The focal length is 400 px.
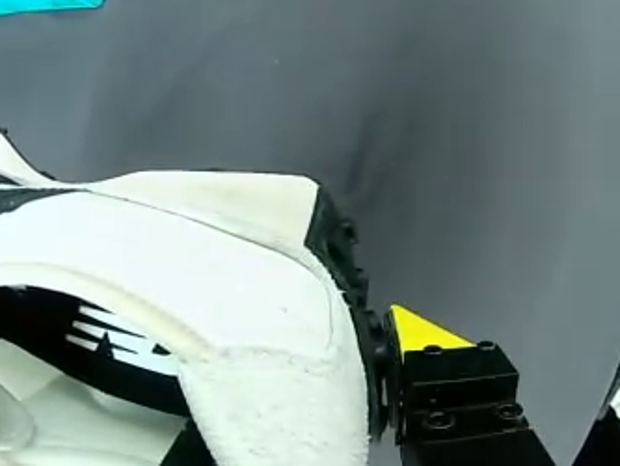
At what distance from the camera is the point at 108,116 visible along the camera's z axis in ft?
1.194

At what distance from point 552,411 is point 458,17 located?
45.6 cm

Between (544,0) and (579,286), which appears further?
(579,286)

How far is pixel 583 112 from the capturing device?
0.306 m

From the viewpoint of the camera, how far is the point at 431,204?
1.125 feet

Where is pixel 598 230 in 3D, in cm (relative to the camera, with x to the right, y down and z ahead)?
(29.4, 1.1, 32.8)

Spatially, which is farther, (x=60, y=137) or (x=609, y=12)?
(x=60, y=137)

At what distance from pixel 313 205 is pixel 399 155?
0.237 m

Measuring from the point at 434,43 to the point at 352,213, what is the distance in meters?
0.173

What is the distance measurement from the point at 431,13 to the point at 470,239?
0.215m

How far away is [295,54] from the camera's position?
33.0 cm

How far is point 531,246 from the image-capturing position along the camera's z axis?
1.116ft

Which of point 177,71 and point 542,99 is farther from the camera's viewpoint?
point 177,71

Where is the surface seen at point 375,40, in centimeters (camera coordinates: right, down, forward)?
(5.7, -17.2, 31.9)

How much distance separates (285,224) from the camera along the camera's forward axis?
0.361ft

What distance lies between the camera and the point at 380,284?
0.364 metres

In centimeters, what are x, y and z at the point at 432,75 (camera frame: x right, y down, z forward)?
(10.9, -13.9, 31.9)

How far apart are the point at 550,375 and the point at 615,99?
0.312 metres

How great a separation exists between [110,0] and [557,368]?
0.645m

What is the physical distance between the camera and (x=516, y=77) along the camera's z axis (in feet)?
1.014

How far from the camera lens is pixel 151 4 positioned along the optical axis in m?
0.335
